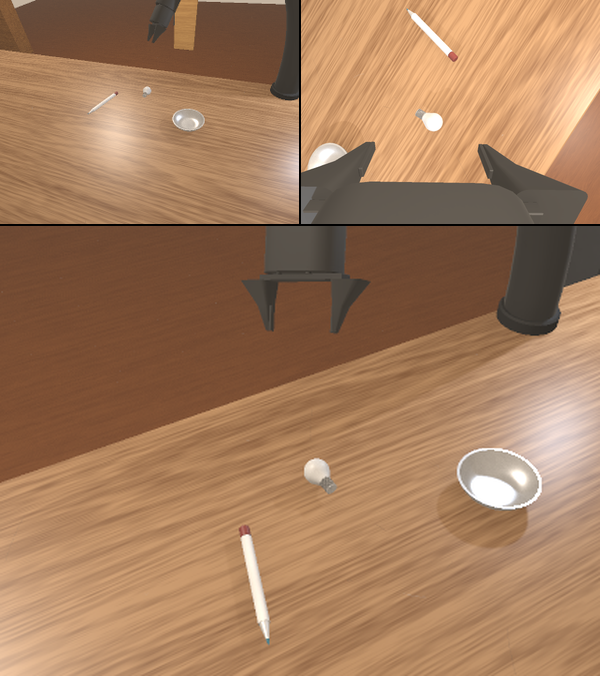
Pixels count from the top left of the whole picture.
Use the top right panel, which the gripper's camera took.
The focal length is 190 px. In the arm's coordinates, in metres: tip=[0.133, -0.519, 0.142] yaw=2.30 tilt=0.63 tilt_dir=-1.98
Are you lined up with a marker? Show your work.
Marker: at (433, 36)
Going straight down, the gripper lands at: (459, 140)
Offset right in the image ≈ -0.043 m
Offset up in the image ≈ 0.173 m
Image right, in the arm's axes = (cos(yaw), sin(yaw)) = (cos(2.30), sin(2.30)) = (-0.666, 0.746)
Image up, in the arm's axes = (-sin(yaw), cos(yaw)) = (-0.746, -0.666)
Move = offset right * image right + offset up * image up = -0.043 * (-0.666, 0.746) + 0.173 * (-0.746, -0.666) = (-0.100, -0.147) m
New position = tip + move = (0.133, -0.519) + (-0.100, -0.147) = (0.033, -0.666) m
Distance to move = sqrt((-0.100)^2 + (-0.147)^2) = 0.178 m
Lined up (within 0.02 m)? 0.178 >= 0.02, so no
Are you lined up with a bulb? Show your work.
Bulb: at (430, 119)
Going straight down, the gripper lands at: (459, 140)
Offset right in the image ≈ -0.040 m
Offset up in the image ≈ 0.030 m
Image right, in the arm's axes = (cos(yaw), sin(yaw)) = (cos(2.30), sin(2.30)) = (-0.666, 0.746)
Image up, in the arm's axes = (-sin(yaw), cos(yaw)) = (-0.746, -0.666)
Move = offset right * image right + offset up * image up = -0.040 * (-0.666, 0.746) + 0.030 * (-0.746, -0.666) = (0.004, -0.050) m
New position = tip + move = (0.133, -0.519) + (0.004, -0.050) = (0.137, -0.569) m
Distance to move = sqrt(0.004^2 + (-0.050)^2) = 0.050 m
Lined up (within 0.02 m)? 0.050 >= 0.02, so no
